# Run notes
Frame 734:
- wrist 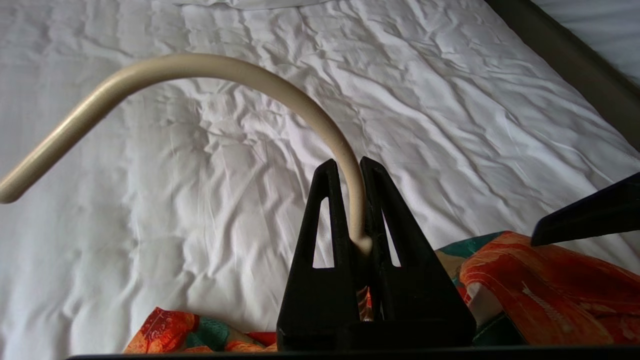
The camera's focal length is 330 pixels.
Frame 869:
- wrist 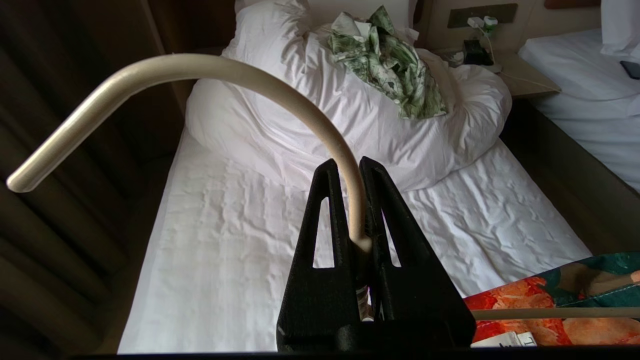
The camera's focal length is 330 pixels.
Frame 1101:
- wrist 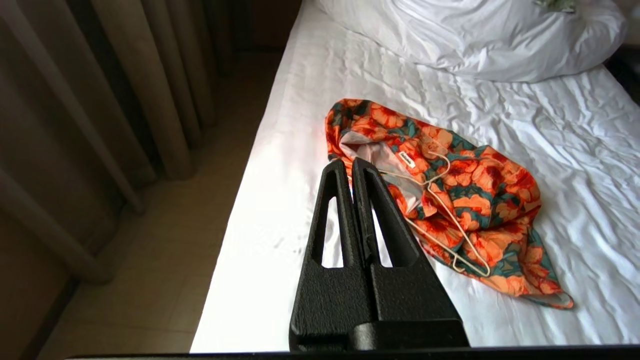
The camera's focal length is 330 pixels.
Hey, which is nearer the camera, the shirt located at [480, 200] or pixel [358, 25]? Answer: shirt located at [480, 200]
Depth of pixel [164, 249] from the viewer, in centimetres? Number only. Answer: 129.6
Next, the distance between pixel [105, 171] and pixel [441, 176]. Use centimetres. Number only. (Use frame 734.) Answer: 50.2
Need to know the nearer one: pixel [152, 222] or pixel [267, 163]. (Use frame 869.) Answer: pixel [267, 163]
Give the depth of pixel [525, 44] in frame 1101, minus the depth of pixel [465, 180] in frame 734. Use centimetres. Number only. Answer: 52.3
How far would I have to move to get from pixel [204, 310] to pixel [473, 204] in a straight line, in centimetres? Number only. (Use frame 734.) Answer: 38.8
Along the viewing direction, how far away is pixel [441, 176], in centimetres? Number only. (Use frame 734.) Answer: 48.9
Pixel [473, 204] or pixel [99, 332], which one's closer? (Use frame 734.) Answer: pixel [99, 332]
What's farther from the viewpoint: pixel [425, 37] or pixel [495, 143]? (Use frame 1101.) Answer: pixel [425, 37]
